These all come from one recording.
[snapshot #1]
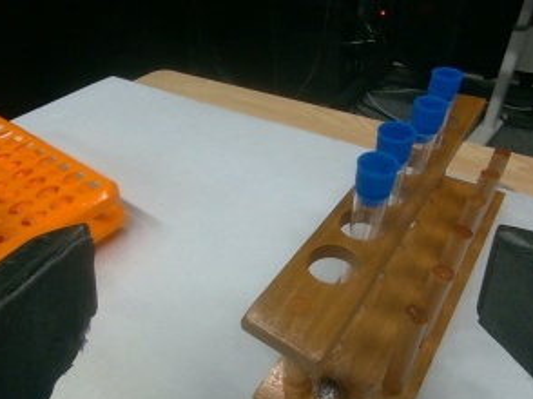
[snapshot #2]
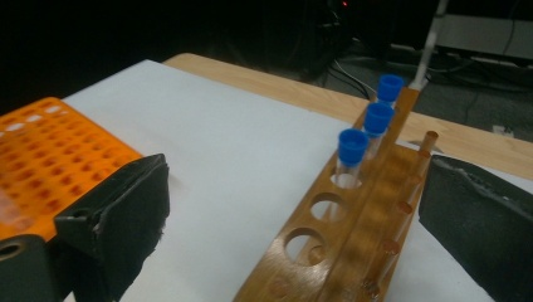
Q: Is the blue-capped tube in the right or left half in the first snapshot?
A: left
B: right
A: B
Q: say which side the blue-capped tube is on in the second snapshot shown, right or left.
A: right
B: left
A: A
